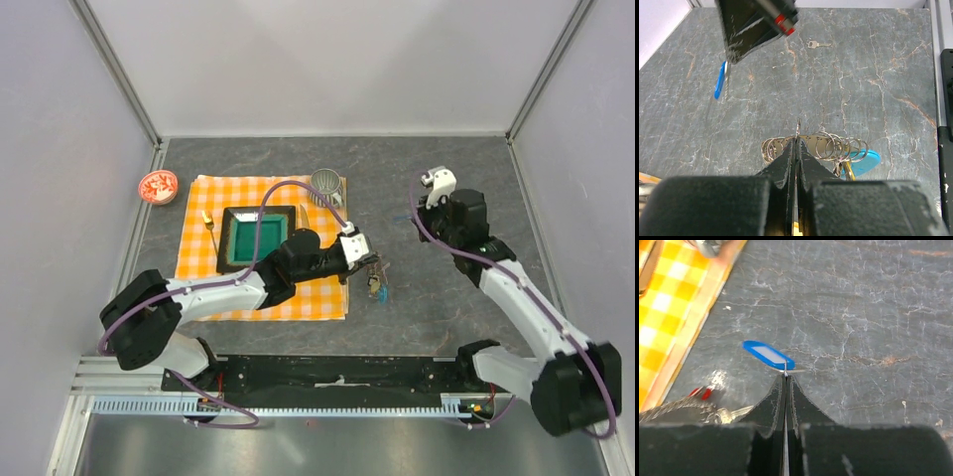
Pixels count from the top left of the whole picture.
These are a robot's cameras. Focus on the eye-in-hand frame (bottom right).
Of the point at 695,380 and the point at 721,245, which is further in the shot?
the point at 721,245

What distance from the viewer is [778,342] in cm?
31.8

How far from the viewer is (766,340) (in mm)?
318

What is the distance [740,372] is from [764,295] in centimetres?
11.2

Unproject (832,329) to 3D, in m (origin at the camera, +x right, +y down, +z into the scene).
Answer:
(0.050, -0.039, 0.321)

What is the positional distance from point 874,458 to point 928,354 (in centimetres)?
32.7

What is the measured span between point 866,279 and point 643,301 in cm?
32.0

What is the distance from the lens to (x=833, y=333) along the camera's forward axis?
1.050ft

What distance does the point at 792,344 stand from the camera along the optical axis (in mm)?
318

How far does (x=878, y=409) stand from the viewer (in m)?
0.30

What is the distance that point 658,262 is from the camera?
0.34 meters

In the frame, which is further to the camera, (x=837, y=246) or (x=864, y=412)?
(x=837, y=246)

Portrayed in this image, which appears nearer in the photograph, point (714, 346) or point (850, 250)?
point (714, 346)

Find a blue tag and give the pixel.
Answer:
(769,355)

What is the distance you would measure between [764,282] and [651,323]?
0.17m

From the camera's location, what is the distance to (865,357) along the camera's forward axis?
0.31 metres

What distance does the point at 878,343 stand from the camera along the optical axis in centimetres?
31.8

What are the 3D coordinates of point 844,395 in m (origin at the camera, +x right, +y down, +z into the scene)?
(0.061, 0.047, 0.306)
